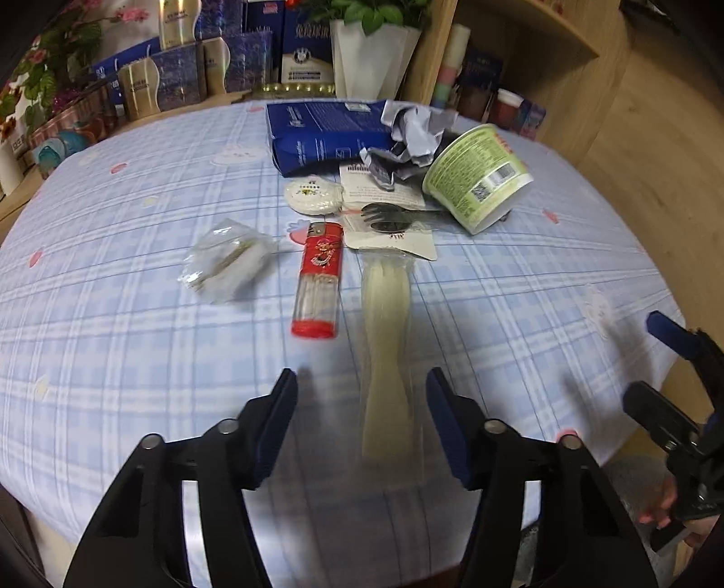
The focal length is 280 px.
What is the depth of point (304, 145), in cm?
19.9
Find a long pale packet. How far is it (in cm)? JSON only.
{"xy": [387, 334], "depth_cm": 13.8}
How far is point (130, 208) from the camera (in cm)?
18.6
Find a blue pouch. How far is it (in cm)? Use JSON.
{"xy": [326, 131], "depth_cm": 20.7}
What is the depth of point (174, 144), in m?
0.262
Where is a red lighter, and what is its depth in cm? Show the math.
Location: (316, 281)
Opposite edges: (298, 278), (340, 282)
Size in pixels = √((340 − 298)² + (282 − 278)²) = 42 px
Actual size ≈ 2.5 cm
Depth = focal length × actual size ÷ size in pixels = 280 × 2.5 ÷ 42 = 16.7 cm
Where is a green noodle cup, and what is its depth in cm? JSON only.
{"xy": [475, 177], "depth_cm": 16.5}
